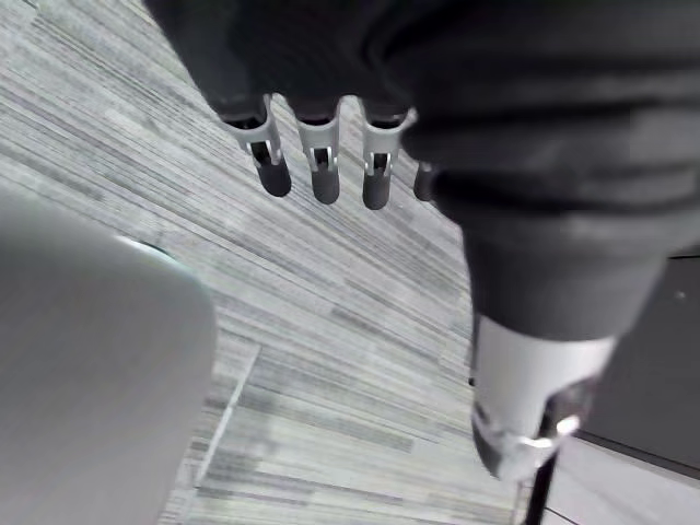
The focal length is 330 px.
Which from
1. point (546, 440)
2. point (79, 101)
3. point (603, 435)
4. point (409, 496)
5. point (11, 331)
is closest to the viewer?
point (546, 440)

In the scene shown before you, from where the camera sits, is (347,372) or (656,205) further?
(347,372)

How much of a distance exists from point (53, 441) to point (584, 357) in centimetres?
19.5

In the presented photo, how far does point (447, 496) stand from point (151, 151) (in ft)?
3.099

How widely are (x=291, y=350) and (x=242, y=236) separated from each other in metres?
0.222

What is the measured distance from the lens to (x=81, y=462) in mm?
147

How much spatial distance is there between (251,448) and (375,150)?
57.2 cm

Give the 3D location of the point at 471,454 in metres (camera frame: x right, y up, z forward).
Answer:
(0.289, -0.467, 0.847)

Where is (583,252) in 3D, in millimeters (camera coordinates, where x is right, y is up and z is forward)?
(32, 3, 47)

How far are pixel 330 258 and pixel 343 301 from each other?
0.090m

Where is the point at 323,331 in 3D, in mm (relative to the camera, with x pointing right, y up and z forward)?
(-70, -116, 641)

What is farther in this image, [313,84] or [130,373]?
[130,373]

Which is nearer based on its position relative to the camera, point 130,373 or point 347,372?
point 130,373

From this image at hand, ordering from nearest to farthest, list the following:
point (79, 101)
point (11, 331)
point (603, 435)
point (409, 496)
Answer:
point (11, 331)
point (79, 101)
point (603, 435)
point (409, 496)

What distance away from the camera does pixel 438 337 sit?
79.7 cm

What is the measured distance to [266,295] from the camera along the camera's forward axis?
58.5cm

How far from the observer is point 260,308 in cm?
57.8

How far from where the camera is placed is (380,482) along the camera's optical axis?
699mm

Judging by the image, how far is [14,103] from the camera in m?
0.422

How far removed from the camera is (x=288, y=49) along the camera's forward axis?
0.073 meters

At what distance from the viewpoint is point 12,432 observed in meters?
0.128

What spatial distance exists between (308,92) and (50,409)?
6.38 inches

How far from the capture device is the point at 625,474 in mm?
828
